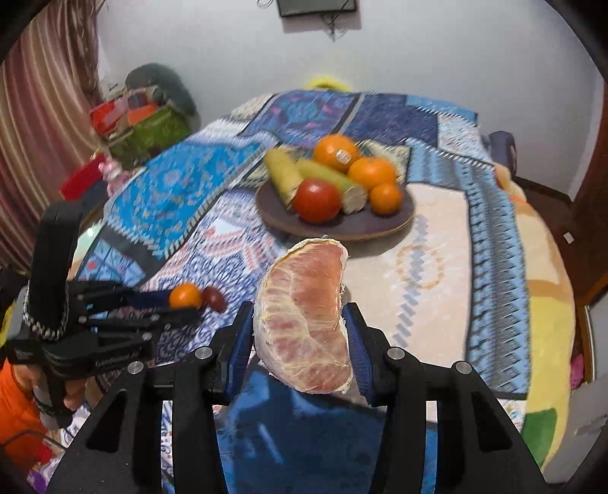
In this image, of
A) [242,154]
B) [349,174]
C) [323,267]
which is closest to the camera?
[323,267]

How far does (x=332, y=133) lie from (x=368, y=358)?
0.45 metres

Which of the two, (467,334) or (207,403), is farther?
(467,334)

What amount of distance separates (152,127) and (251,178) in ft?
4.30

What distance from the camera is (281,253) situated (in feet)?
0.81

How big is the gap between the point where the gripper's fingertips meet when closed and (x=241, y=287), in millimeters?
109

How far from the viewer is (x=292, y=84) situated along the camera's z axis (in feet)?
3.62

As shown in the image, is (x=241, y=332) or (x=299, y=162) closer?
(x=241, y=332)

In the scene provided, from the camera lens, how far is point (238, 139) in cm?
44.0

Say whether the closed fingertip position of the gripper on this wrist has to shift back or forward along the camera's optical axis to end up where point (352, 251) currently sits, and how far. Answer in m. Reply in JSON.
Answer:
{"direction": "forward", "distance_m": 0.105}

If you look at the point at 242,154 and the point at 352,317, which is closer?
the point at 352,317

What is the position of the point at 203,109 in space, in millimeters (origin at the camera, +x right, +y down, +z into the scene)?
(-639, -977, 1311)

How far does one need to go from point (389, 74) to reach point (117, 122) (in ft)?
5.39

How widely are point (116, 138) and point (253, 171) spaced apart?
144.5 centimetres

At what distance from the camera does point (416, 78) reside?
2.900ft

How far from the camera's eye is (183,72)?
1.08 meters

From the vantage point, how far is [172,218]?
0.31 m

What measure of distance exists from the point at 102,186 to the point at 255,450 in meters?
1.07

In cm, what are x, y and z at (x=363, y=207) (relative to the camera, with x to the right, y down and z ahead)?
(8.0, -5.3, 27.1)

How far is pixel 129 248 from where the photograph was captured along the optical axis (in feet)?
0.99

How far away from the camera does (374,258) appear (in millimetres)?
225

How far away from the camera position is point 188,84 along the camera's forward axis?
116.5 cm

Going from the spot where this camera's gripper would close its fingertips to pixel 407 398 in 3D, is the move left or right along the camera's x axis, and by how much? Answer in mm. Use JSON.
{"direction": "right", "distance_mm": 32}

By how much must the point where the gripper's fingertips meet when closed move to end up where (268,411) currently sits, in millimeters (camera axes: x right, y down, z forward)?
(-21, 79, 12)

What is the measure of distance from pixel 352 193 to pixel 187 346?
22.8cm

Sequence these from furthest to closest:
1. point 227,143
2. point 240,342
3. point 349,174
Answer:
1. point 227,143
2. point 349,174
3. point 240,342

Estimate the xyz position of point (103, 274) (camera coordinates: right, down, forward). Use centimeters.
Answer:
(-30.7, 3.7, 27.9)
